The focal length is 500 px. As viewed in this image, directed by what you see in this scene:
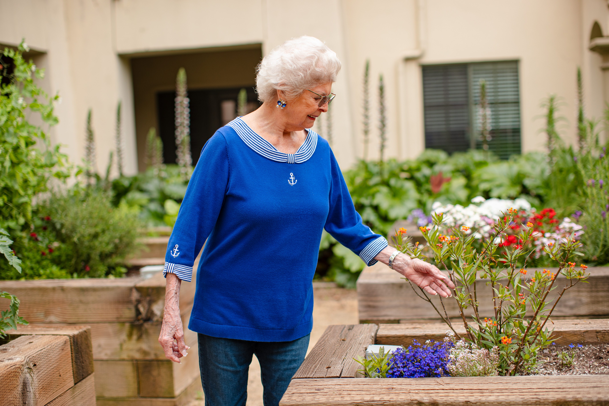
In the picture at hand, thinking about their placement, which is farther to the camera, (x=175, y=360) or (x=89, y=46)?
(x=89, y=46)

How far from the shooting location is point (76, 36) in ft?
22.4

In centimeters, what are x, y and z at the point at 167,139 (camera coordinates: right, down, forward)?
(-265, -124, 961)

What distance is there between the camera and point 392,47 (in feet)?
24.1

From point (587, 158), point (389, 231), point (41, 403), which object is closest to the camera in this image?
point (41, 403)

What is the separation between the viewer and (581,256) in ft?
8.85

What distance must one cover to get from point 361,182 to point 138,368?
132 inches

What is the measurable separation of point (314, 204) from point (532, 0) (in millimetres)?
7086

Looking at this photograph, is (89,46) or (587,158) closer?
(587,158)

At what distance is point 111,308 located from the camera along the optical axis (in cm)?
262

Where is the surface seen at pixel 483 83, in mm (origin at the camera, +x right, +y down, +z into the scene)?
(2108, -1401, 5844)

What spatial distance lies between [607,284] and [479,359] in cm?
119

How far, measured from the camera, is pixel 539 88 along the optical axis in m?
7.29

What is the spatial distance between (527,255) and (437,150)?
17.4ft

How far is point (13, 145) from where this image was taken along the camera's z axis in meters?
2.61

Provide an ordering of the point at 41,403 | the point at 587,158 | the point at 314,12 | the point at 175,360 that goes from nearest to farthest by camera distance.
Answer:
the point at 175,360 → the point at 41,403 → the point at 587,158 → the point at 314,12

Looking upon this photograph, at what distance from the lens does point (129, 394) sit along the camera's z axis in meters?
2.69

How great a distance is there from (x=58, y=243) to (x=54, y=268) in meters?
0.38

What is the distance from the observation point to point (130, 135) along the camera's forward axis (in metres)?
7.31

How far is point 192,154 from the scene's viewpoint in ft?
32.2

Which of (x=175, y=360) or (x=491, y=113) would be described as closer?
(x=175, y=360)

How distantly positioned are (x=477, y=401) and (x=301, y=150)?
2.96 ft

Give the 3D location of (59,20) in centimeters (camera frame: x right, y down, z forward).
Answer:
(-320, -239, 650)
